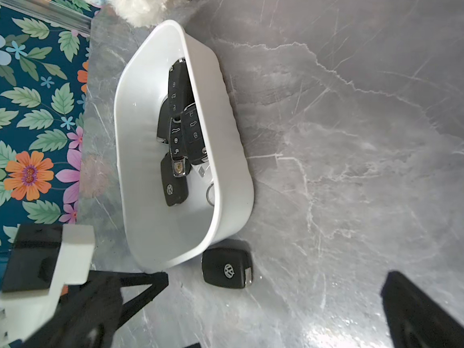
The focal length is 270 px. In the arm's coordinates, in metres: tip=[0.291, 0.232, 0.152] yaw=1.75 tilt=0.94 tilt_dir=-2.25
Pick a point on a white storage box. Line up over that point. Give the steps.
White storage box: pixel (238, 157)
Going straight down, the gripper lands at: (371, 239)
Error right in the picture ≈ -0.112 m
Error up in the picture ≈ 0.064 m
Picture right, in the arm's axes = (cos(yaw), sin(yaw)) = (cos(1.75), sin(1.75)) = (-0.178, 0.984)
Picture up, in the arm's axes = (-sin(yaw), cos(yaw)) = (-0.984, -0.178)
Move = error right · picture right + error up · picture up = -0.112 · (-0.178, 0.984) + 0.064 · (-0.984, -0.178) = (-0.043, -0.122) m
New position = tip + move = (0.291, 0.232) + (-0.043, -0.122) = (0.248, 0.110) m
Distance to move = √((-0.043)² + (-0.122)²) = 0.129 m
Lined up before moving (within 0.02 m)? 0.129 ≥ 0.02, so no
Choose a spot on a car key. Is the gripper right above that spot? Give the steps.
Car key: pixel (226, 270)
Going straight down, the gripper lands at: (371, 239)
Error right in the picture ≈ -0.132 m
Error up in the picture ≈ -0.040 m
Picture right, in the arm's axes = (cos(yaw), sin(yaw)) = (cos(1.75), sin(1.75)) = (-0.178, 0.984)
Picture up, in the arm's axes = (-sin(yaw), cos(yaw)) = (-0.984, -0.178)
Move = error right · picture right + error up · picture up = -0.132 · (-0.178, 0.984) + (-0.040) · (-0.984, -0.178) = (0.063, -0.123) m
New position = tip + move = (0.291, 0.232) + (0.063, -0.123) = (0.354, 0.109) m
Distance to move = √(0.063² + (-0.123)²) = 0.138 m
Lined up (within 0.02 m)? 0.138 ≥ 0.02, so no
